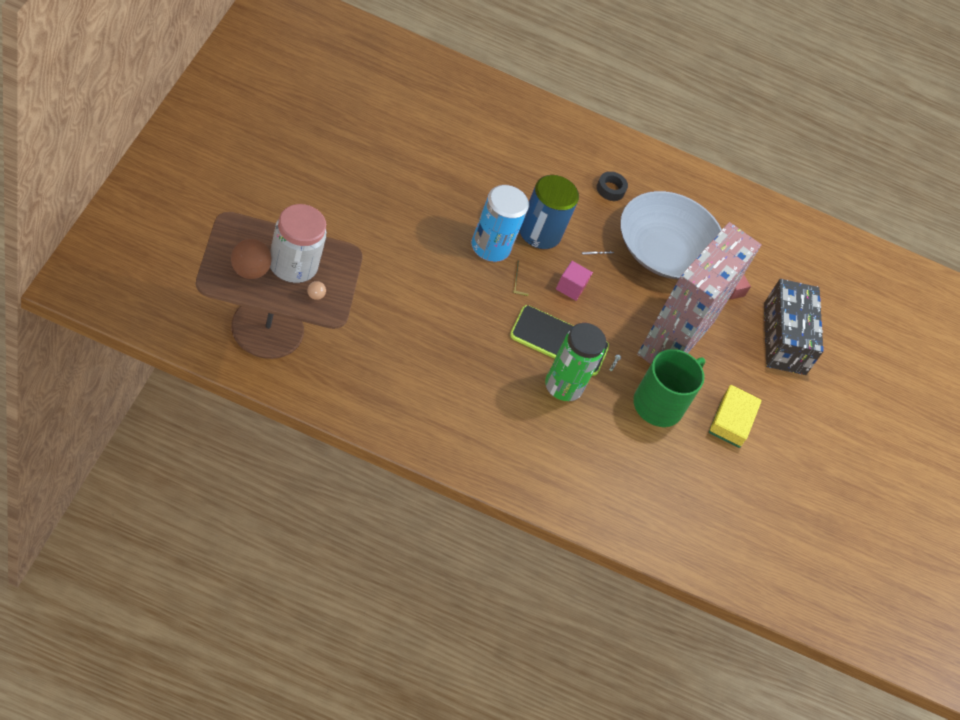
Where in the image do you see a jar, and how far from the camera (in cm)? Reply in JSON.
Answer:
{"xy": [298, 243], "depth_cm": 217.9}

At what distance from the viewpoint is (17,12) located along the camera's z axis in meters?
1.85

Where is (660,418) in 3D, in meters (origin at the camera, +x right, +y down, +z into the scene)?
(0.279, 0.090, 2.439)

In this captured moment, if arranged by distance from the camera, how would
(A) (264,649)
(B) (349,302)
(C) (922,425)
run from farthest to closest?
(A) (264,649) > (C) (922,425) > (B) (349,302)

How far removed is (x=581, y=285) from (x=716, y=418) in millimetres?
304

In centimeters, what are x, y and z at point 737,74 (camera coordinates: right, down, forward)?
(72.0, -79.8, 440.7)

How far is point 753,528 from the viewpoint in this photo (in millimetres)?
2391

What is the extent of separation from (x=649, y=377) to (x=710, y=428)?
142 mm

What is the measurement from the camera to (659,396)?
2.40 meters

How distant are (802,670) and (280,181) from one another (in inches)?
63.67

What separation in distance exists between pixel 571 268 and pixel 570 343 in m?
0.24

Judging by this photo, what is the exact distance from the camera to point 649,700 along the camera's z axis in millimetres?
3252

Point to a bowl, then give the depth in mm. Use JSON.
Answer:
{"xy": [667, 231], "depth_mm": 2689}

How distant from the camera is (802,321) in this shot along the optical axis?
2556 millimetres

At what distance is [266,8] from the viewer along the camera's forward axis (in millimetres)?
2769

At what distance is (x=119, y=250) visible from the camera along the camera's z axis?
2404 millimetres

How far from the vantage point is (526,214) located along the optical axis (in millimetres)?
2574

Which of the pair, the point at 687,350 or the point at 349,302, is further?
the point at 687,350

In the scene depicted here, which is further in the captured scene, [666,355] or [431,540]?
[431,540]
